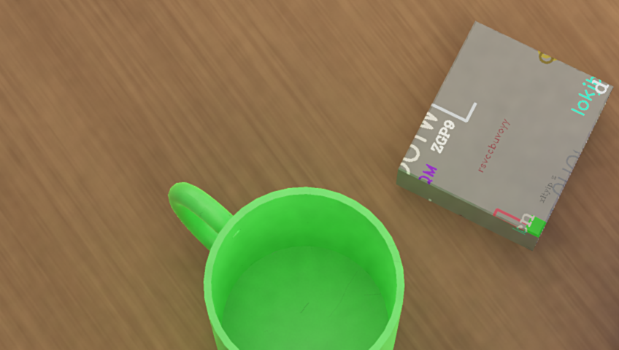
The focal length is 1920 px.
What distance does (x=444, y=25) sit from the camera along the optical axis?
918 mm

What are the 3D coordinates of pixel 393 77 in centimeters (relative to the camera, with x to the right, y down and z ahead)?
(4.0, -4.6, 91.1)

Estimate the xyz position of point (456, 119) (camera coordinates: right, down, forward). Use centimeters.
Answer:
(6.7, -2.5, 87.7)

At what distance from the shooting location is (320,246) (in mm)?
883

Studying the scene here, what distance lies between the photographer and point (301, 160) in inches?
35.43

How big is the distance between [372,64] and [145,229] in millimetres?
133

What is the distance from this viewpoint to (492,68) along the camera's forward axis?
88.3 centimetres

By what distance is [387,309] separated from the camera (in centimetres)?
86.9

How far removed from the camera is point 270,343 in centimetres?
87.2

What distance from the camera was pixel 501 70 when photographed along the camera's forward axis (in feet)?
2.897

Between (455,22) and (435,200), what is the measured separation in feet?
0.299

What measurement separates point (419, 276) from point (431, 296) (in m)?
0.011

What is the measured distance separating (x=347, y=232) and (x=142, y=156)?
0.118 meters

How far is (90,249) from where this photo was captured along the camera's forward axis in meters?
0.888

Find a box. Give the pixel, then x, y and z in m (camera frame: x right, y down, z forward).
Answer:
(503,135), at (0.088, -0.018, 0.874)
